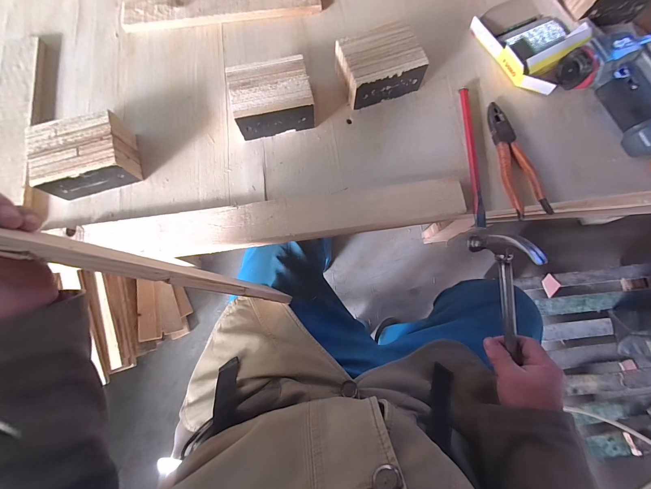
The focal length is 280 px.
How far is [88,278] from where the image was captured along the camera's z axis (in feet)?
2.861

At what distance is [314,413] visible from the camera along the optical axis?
0.834 ft

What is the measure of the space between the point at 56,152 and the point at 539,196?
0.708 m

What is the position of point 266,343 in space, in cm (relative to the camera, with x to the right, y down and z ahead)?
(-8.6, 14.5, 41.6)

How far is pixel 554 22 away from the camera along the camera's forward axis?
49.5 cm

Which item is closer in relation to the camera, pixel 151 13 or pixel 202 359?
pixel 202 359

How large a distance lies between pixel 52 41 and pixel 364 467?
0.812m

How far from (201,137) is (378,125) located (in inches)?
11.60

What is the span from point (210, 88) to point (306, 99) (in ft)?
0.653

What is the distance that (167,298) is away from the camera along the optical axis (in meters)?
0.943

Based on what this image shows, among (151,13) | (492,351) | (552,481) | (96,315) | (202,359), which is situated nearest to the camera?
(552,481)

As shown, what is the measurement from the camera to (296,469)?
22.0 centimetres

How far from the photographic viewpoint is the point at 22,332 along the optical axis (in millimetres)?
204

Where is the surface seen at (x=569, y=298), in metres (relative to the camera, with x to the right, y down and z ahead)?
(0.766, 0.169, 0.893)

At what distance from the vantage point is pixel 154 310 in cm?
91.6

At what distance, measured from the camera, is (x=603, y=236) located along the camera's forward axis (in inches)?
39.64

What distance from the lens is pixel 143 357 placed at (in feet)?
3.099

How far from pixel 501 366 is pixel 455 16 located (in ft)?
1.967

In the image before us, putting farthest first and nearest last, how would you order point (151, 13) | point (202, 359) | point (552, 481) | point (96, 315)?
1. point (96, 315)
2. point (151, 13)
3. point (202, 359)
4. point (552, 481)

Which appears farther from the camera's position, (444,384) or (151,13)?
(151,13)

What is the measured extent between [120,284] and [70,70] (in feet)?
2.063

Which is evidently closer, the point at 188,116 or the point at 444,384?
the point at 444,384

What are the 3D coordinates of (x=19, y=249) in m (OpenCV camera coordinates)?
(-0.217, 0.003, 0.202)
